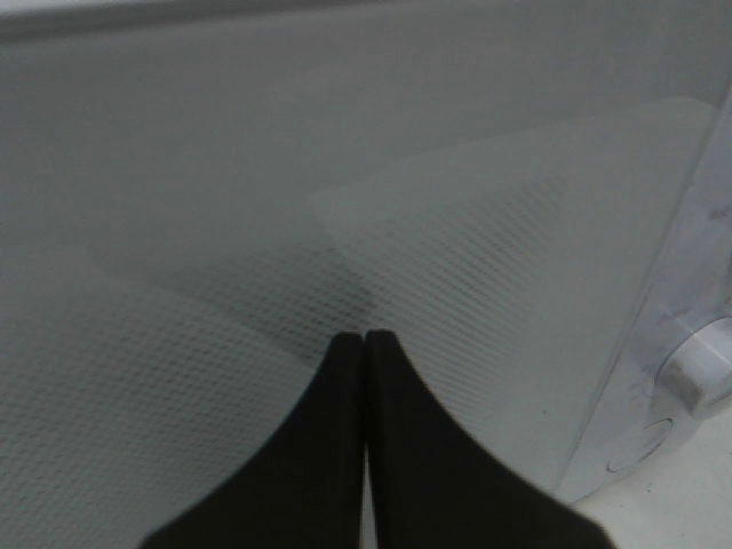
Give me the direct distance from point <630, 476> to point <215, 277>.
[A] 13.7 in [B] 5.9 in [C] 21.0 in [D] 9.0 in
D
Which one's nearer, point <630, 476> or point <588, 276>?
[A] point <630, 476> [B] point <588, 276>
B
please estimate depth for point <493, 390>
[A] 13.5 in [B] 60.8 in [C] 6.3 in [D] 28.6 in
C
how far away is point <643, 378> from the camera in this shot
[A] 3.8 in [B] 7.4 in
B
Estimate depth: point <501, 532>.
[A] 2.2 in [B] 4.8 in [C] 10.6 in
A
